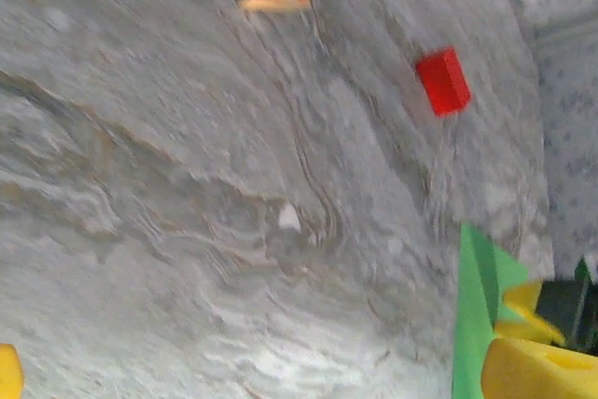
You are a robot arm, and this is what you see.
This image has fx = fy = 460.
So is the small red block at (439, 69) left of the fingers, or right of them?
Hmm, right.
Along the gripper's pointing direction, how far is the fingertip plane from the small red block at (439, 69)?
39.0 cm or so.
